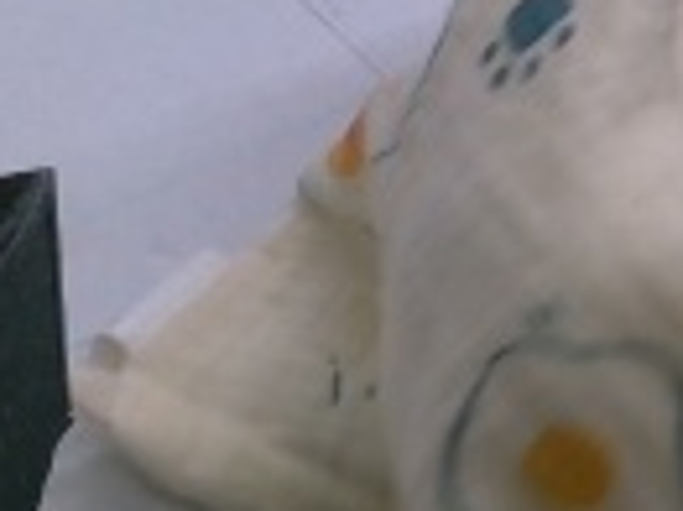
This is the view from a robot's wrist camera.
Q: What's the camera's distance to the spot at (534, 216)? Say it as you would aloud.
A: eleven centimetres
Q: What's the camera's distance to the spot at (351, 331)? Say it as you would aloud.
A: twenty centimetres
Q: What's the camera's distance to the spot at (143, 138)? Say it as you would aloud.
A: twenty-four centimetres
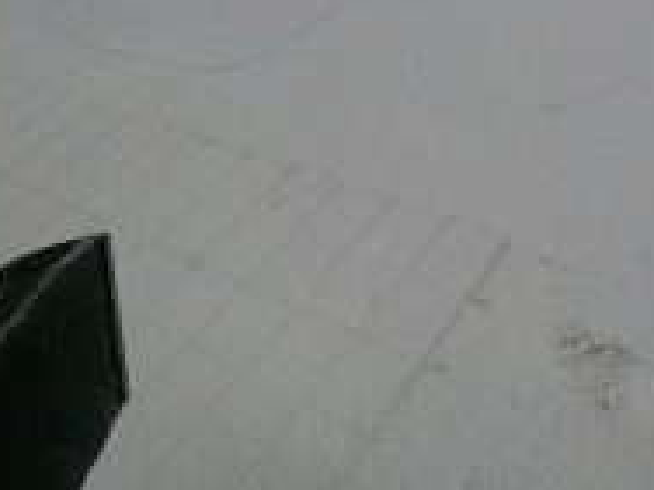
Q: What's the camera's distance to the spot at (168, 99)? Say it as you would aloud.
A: thirty centimetres
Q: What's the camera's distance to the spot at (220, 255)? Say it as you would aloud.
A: twenty-three centimetres
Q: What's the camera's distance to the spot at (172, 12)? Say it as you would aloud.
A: thirty-five centimetres
